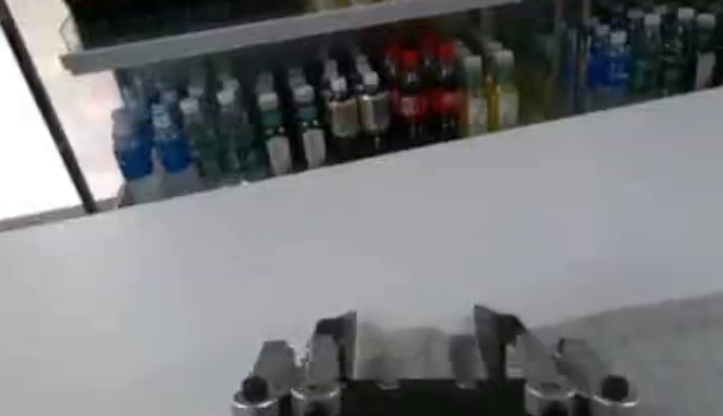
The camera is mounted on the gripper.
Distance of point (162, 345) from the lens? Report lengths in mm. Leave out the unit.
247
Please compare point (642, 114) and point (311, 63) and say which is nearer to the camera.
point (642, 114)
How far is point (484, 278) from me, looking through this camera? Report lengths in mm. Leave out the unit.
254
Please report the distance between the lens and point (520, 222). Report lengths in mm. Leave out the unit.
286
